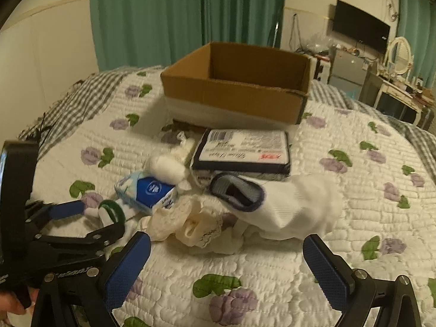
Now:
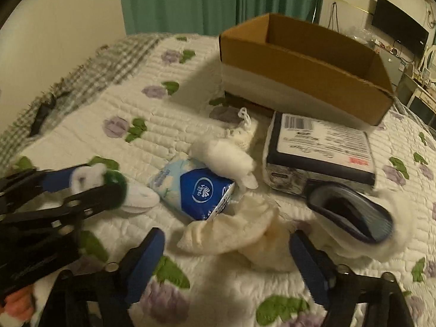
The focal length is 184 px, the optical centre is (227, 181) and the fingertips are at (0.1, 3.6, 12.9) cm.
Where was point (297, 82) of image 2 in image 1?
[219, 102]
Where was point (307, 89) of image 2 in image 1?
[229, 106]
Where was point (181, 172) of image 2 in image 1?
[138, 177]
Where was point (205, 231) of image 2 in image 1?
[149, 223]
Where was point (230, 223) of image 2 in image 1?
[163, 213]
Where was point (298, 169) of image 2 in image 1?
[217, 171]
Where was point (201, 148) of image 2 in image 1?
[149, 163]
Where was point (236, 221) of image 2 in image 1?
[167, 211]
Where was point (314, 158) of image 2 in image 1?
[227, 160]
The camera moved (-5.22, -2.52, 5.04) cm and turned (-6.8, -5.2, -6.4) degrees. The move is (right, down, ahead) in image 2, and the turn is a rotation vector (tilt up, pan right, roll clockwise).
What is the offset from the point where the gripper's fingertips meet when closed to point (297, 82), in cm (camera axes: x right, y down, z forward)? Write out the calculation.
In image 1: (219, 102)
Lens distortion: too large to triangulate
Depth by eye ≈ 16.7 cm
Right of the camera ≈ 7.5 cm
Down from the camera ≈ -10.7 cm
From the fingertips = (right, down, depth) - fingertips = (7.5, -10.7, 16.7) - (0.1, 3.6, 12.9) = (7.4, -14.3, 3.8) cm
Is that point where the fingertips would close? no
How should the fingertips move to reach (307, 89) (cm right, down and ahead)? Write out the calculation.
In image 1: (229, 106)
Lens distortion: too large to triangulate
Depth by eye ≈ 16.8 cm
Right of the camera ≈ 8.7 cm
Down from the camera ≈ -10.0 cm
From the fingertips = (right, down, depth) - fingertips = (8.7, -10.0, 16.8) - (0.1, 3.6, 12.9) = (8.6, -13.6, 3.9) cm
Is that point where the fingertips would close? no
